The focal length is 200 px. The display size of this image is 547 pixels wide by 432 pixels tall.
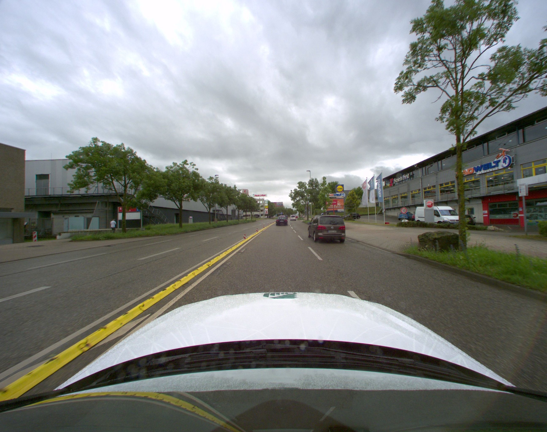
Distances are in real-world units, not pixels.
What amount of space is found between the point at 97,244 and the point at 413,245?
1928 cm

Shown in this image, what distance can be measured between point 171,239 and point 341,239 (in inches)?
524

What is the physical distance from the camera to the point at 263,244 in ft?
36.5

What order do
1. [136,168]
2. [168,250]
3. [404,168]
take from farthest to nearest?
[404,168], [136,168], [168,250]

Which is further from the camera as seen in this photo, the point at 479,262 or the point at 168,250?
the point at 168,250

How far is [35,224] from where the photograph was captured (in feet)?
97.8

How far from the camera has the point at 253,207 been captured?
6436cm

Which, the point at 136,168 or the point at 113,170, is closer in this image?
the point at 113,170

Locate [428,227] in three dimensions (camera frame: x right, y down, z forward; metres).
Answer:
(12.90, 1.04, 17.48)

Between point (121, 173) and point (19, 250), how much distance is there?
780 cm

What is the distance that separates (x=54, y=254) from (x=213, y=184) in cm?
2577

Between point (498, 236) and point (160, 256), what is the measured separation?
15588mm

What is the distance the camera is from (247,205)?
64169 millimetres

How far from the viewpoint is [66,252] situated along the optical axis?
1135 centimetres

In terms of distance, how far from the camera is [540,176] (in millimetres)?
19579

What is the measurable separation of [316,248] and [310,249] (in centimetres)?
57

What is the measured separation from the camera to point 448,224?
58.3 ft

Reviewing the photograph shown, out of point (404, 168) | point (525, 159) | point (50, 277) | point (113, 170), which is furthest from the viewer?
point (404, 168)

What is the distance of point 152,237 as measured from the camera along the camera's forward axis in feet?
63.6

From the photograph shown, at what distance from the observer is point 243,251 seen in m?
8.62

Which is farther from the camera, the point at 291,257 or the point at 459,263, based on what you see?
the point at 291,257

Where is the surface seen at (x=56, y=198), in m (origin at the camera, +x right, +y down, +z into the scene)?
(-34.27, -2.44, 31.74)

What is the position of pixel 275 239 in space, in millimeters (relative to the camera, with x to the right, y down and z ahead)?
(-121, 1548, 13031)
